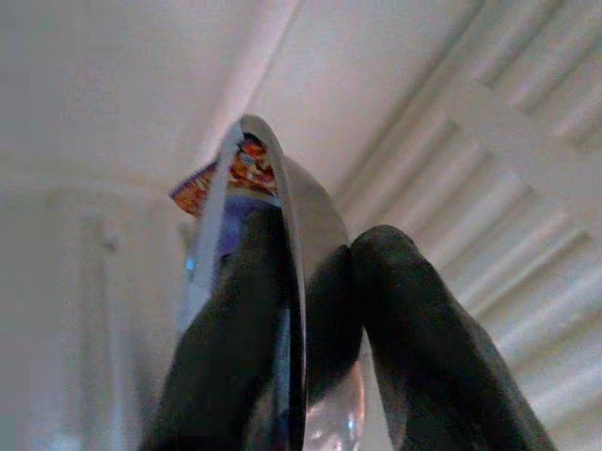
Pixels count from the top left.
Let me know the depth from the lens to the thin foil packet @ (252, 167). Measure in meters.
0.121 meters
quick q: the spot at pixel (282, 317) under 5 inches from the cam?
yes
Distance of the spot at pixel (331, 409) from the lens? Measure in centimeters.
7.0 centimeters
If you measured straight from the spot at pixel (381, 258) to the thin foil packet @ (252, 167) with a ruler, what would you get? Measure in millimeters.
61 millimeters
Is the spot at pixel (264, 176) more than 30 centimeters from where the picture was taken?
no
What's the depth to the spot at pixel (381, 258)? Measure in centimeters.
7.5 centimeters
